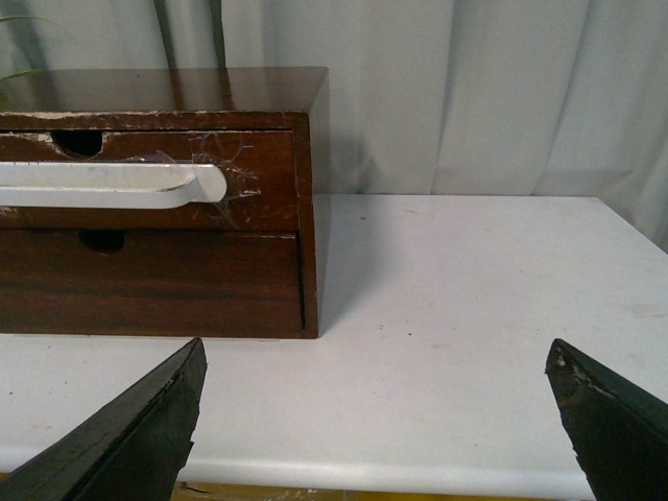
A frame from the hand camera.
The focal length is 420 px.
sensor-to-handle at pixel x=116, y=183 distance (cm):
30.2
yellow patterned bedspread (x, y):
not in frame
